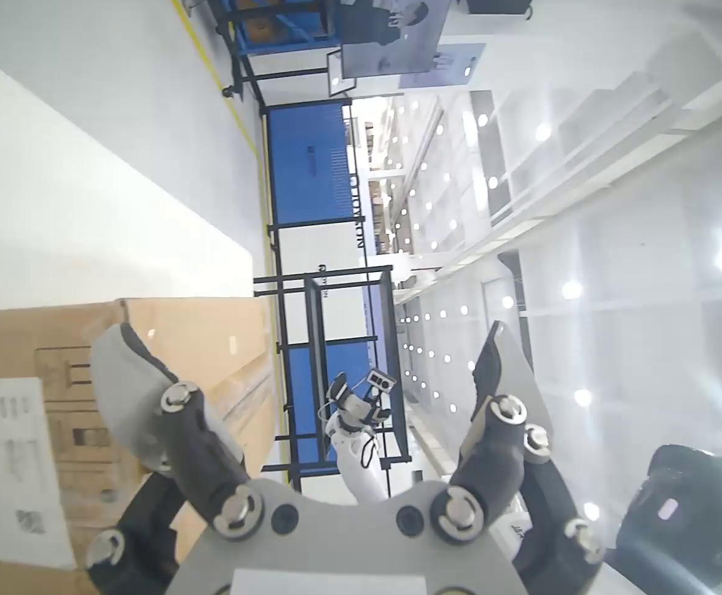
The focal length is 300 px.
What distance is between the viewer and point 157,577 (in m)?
0.058

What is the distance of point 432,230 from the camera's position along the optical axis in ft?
20.889

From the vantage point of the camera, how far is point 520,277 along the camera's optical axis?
16.852 ft

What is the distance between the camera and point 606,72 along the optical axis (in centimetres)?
336.9

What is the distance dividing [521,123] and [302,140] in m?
3.282

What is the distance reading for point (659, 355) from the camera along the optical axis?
3.241 m

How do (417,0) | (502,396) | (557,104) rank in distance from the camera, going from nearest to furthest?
(502,396)
(417,0)
(557,104)

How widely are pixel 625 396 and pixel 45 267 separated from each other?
16.447ft

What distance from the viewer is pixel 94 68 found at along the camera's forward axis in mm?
1041

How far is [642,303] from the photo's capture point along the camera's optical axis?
349.2 centimetres

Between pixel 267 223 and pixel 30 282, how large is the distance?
10.848 ft

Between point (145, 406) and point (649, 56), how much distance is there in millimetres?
5285

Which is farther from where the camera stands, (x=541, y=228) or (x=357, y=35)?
(x=541, y=228)

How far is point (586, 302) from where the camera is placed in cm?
411.3

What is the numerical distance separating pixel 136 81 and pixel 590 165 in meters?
4.892

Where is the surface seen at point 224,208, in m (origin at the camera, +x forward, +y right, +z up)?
(2.206, -1.033, 0.676)

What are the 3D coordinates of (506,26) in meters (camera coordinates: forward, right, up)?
(2.841, 1.423, 2.649)

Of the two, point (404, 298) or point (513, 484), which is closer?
point (513, 484)

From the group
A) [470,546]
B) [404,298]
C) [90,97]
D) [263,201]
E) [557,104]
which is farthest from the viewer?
[404,298]

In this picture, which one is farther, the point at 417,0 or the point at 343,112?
the point at 343,112

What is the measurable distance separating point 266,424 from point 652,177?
5.120m

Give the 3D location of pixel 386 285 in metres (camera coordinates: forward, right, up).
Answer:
(1.224, 0.103, 0.047)

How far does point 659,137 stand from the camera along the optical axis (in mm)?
3333
